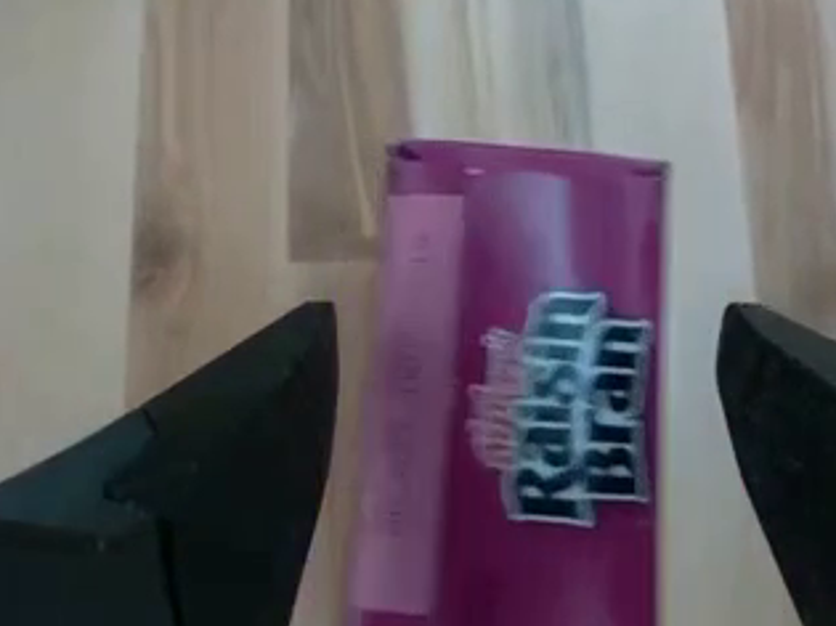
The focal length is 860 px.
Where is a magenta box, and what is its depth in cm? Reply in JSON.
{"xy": [505, 537], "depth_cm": 10.8}
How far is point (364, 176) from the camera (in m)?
0.24
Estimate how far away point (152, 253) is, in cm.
23.8
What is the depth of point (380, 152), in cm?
24.7
